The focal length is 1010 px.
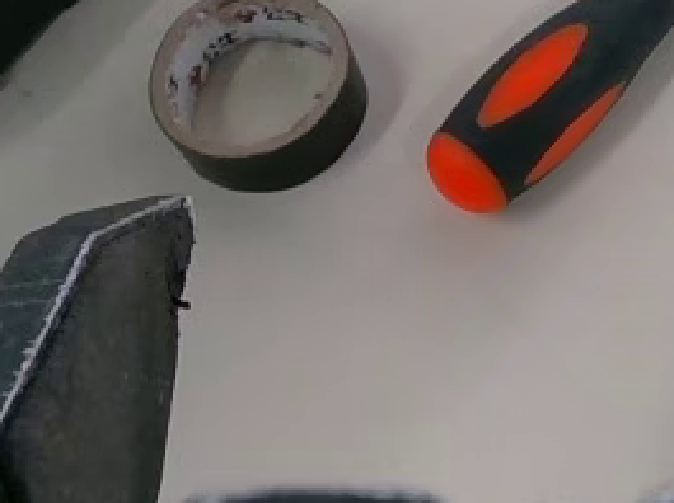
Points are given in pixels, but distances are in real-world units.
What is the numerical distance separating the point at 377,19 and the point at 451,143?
0.217 feet

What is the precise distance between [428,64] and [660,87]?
0.193 feet

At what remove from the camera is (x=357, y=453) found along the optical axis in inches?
8.71

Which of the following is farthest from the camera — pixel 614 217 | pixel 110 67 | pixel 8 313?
pixel 110 67

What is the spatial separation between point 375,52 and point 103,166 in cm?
7.6

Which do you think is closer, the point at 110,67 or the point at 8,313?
the point at 8,313

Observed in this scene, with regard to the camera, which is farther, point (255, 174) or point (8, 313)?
point (255, 174)

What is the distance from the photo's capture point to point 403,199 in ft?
0.80

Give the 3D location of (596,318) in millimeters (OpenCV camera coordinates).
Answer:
(58, 15, 221)

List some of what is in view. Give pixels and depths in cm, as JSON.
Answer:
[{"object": "tape roll", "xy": [260, 82], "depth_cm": 25.7}]

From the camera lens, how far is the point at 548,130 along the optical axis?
0.21 meters

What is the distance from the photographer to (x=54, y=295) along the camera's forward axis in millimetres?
72

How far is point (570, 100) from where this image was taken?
0.21 m

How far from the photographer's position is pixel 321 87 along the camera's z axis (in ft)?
0.83

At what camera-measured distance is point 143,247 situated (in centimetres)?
8.9

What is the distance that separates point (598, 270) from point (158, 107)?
11.2 cm

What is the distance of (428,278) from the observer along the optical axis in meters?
0.23

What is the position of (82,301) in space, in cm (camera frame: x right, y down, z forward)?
(-1.7, 0.3, 7.3)
